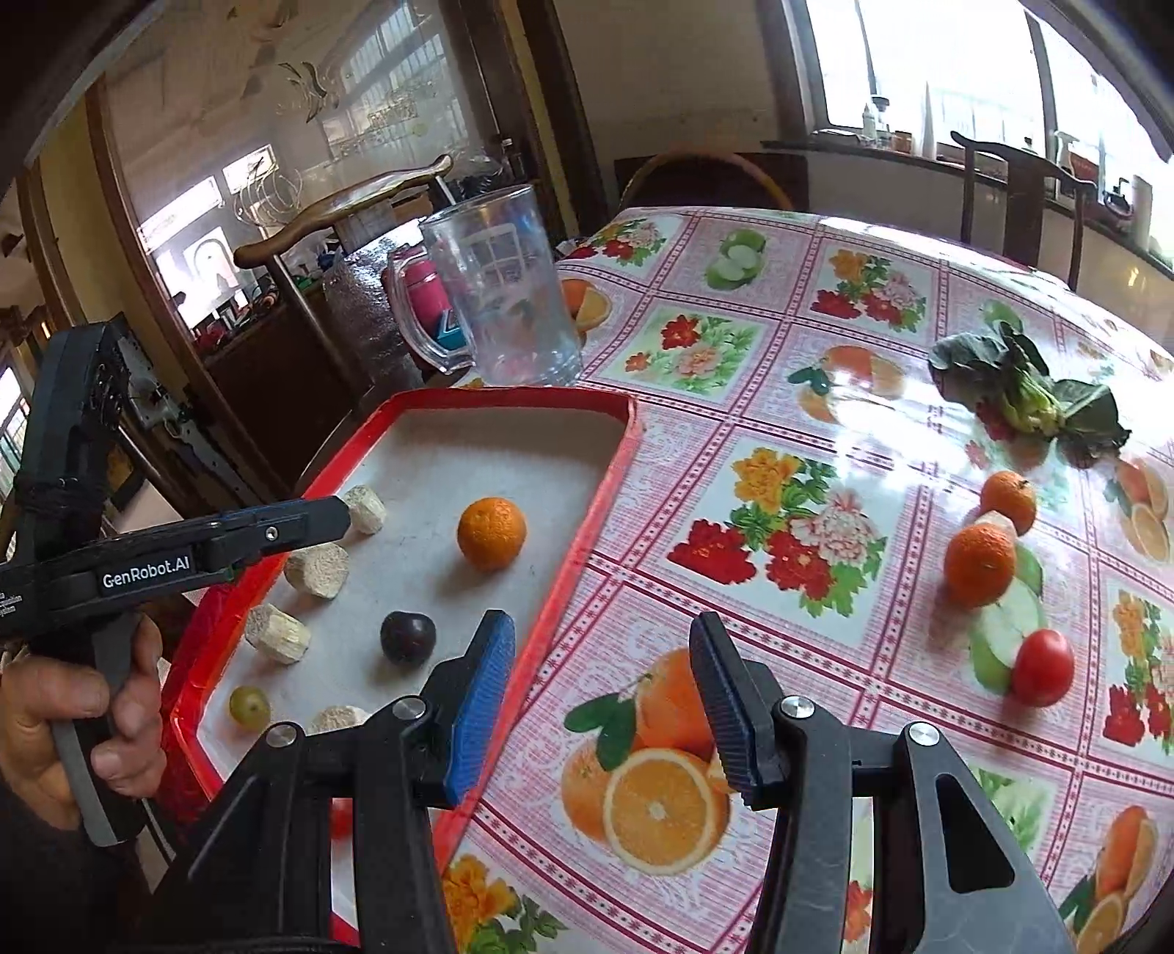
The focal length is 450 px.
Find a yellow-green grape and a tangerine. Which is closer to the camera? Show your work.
Yellow-green grape: pixel (246, 704), depth ~ 16.8 cm
Tangerine: pixel (491, 531), depth ~ 20.7 cm
Comparison: 16.8 < 20.7
Closer: yellow-green grape
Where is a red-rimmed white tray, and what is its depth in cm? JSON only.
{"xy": [556, 452], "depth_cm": 26.9}
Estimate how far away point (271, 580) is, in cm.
23.8
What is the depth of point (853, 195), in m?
1.019
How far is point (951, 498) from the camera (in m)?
0.186
